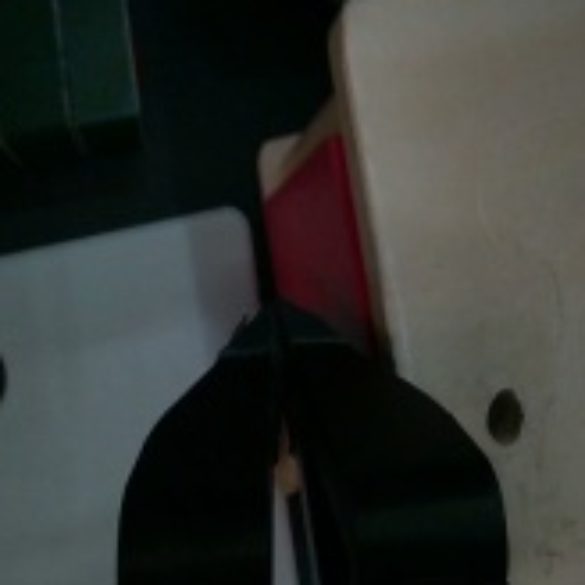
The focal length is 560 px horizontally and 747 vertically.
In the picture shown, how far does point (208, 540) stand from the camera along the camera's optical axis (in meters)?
0.071

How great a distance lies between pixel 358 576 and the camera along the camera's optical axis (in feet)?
0.241

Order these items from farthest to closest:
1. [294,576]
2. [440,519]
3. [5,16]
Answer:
[294,576] → [5,16] → [440,519]

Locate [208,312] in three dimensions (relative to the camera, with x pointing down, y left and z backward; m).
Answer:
(0.006, 0.036, -0.239)

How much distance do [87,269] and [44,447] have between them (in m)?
0.057

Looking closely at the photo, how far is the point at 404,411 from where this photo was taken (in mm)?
90

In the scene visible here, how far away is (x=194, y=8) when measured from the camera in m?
0.245

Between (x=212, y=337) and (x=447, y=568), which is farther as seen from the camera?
(x=212, y=337)

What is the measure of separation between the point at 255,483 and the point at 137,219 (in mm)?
177

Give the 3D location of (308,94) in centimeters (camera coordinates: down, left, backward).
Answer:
(-6.8, -0.7, -25.5)

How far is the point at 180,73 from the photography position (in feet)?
0.794

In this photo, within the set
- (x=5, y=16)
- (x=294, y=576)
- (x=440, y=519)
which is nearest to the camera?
(x=440, y=519)

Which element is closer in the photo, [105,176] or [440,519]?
[440,519]

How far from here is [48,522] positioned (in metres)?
0.220

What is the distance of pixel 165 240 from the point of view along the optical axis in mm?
236

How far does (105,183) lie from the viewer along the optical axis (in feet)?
0.763

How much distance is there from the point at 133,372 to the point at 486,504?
0.594ft

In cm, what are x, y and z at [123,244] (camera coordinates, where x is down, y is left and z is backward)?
(-1.5, 7.2, -23.2)

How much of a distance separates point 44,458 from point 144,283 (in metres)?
0.067

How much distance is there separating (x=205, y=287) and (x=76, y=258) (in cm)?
5.5

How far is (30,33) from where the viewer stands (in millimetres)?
199

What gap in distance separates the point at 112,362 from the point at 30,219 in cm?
5.7
